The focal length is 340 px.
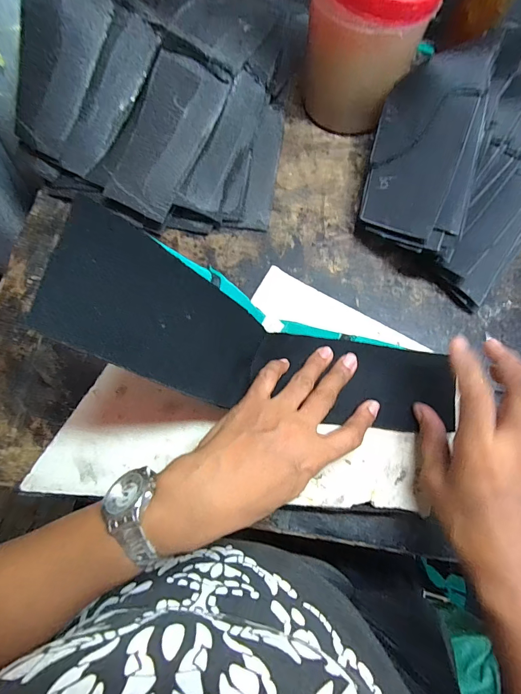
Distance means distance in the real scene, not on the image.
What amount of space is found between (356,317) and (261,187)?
187 millimetres

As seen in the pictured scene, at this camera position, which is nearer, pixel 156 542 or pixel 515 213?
pixel 156 542

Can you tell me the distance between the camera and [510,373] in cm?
22.7

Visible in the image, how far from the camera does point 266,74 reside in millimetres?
384

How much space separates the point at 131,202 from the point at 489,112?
0.353 m

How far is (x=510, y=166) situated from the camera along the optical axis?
0.332m

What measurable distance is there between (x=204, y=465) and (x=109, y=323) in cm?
10.3

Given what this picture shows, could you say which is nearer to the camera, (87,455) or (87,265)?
(87,265)

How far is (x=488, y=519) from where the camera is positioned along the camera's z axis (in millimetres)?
214

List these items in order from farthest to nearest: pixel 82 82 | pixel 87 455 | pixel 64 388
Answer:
pixel 82 82
pixel 64 388
pixel 87 455

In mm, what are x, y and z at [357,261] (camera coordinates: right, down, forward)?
(103, -91, 362)

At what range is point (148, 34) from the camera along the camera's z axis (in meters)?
0.361

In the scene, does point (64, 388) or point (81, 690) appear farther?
point (64, 388)

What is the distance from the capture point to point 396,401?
0.955 feet

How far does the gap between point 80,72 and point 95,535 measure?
0.434 metres

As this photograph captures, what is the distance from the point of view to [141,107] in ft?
1.197

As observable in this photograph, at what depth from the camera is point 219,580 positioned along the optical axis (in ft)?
0.846

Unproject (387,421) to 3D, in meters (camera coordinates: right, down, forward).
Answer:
(0.108, 0.063, 0.291)

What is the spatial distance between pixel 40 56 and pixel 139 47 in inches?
3.89

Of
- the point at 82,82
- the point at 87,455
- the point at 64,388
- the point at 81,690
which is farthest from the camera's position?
the point at 82,82

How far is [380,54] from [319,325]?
0.279 meters

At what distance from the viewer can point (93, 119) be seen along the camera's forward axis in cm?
36.5

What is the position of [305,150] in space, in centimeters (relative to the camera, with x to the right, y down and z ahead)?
(5.4, -23.3, 40.4)
